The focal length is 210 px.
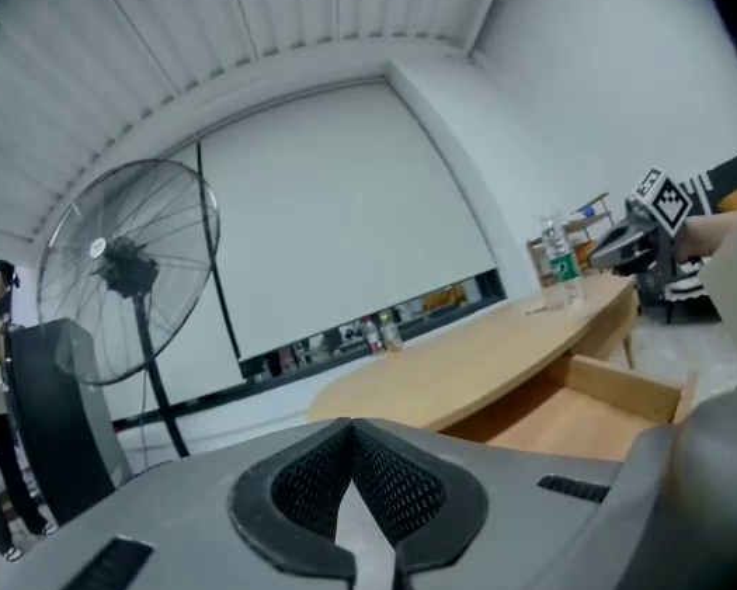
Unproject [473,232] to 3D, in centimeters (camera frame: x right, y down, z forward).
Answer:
(70.1, -42.1, 134.4)

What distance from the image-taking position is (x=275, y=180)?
1253 millimetres

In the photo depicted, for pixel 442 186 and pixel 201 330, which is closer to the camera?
pixel 201 330

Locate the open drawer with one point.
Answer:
[593, 413]

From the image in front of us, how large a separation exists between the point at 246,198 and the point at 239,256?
16.07 inches

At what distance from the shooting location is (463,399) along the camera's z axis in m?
0.253

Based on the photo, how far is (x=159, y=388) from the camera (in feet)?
1.399

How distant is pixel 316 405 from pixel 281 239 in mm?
1038

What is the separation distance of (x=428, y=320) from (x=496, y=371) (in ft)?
3.664

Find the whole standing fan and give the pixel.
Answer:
(128, 273)

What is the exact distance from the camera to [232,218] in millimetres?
1184

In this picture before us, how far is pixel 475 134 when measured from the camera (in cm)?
125.0

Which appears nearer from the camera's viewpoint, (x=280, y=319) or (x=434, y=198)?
(x=280, y=319)

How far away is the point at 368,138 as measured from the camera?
4.506 feet

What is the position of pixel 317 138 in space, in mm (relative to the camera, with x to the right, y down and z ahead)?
(-338, -1142, 1335)

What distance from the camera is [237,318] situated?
1.096m

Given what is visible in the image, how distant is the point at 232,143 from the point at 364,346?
1807 millimetres

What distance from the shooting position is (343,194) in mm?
1280

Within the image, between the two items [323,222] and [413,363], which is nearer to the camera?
[413,363]
